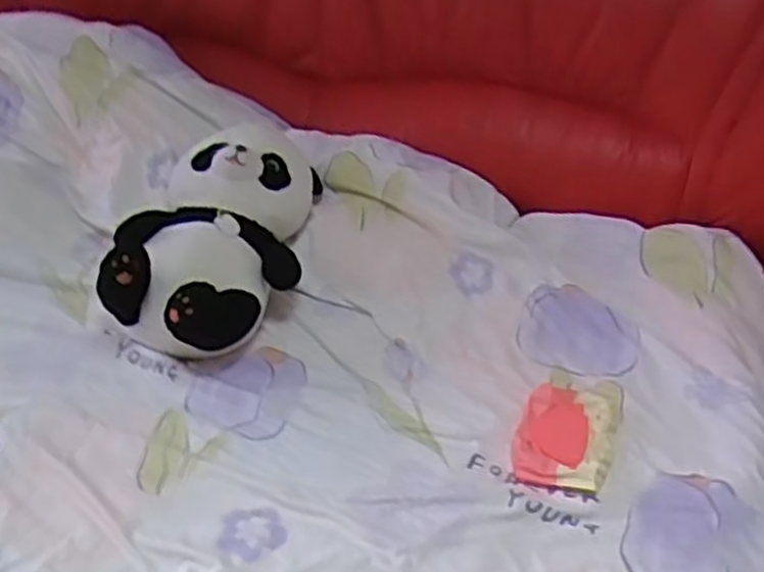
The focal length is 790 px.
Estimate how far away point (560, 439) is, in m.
1.029
